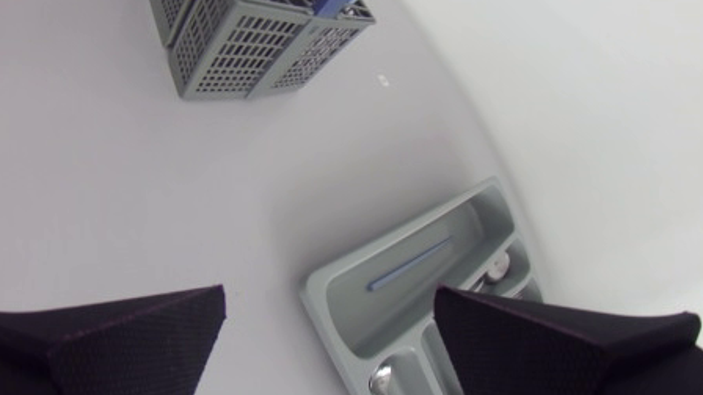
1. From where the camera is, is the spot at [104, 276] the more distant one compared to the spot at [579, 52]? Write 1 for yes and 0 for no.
0
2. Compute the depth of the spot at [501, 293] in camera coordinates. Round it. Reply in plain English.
Its depth is about 44 centimeters.
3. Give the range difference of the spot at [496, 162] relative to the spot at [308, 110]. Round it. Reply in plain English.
31 centimeters farther.
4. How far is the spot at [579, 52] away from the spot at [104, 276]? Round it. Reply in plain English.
Somewhere around 76 centimeters.
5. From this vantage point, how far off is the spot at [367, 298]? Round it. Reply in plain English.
That's 33 centimeters.
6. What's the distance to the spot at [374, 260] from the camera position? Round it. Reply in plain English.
Roughly 35 centimeters from the viewpoint.
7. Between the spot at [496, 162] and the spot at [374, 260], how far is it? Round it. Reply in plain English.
Best guess: 45 centimeters.
